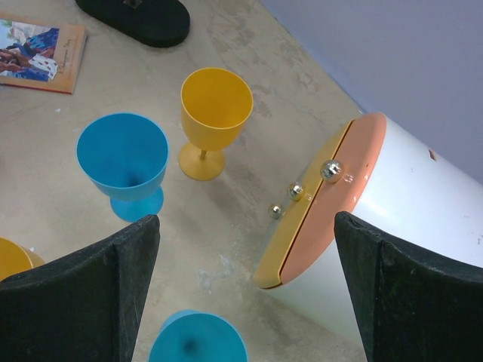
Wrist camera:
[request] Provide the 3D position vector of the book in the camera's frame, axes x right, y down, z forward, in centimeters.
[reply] [-33.0, -21.2, 46.9]
